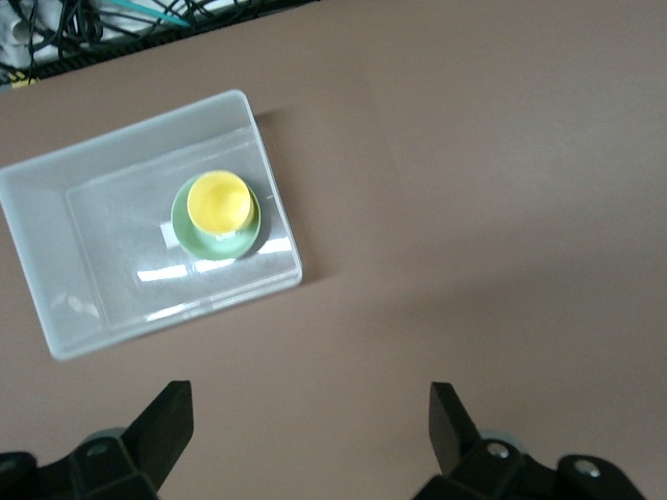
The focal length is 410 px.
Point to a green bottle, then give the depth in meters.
I can't spot any green bottle.
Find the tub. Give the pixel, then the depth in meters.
(x=41, y=303), 0.497 metres
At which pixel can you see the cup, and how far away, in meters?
(x=221, y=201), 0.511 metres
